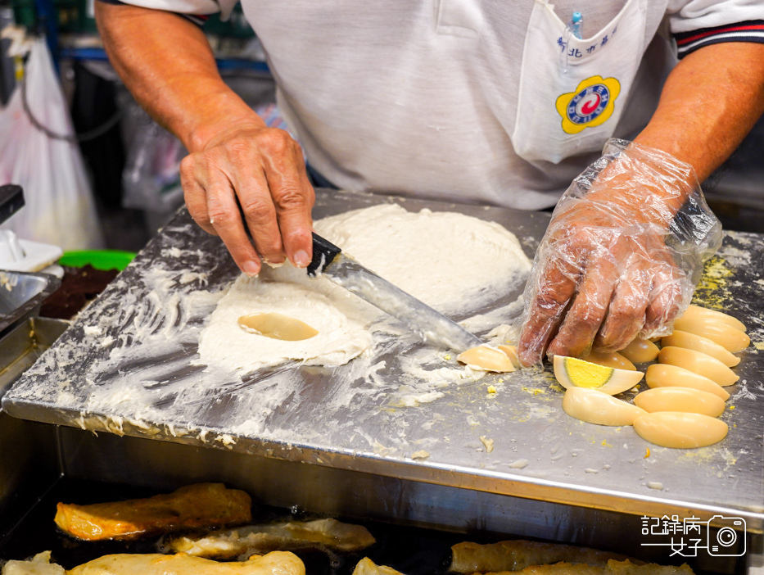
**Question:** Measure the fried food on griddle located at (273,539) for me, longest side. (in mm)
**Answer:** That's around 139 mm.

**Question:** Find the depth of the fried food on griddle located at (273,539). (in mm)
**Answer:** Maybe 672 mm.

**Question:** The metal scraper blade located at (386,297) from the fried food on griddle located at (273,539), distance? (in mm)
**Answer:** Around 182 mm, point to point.

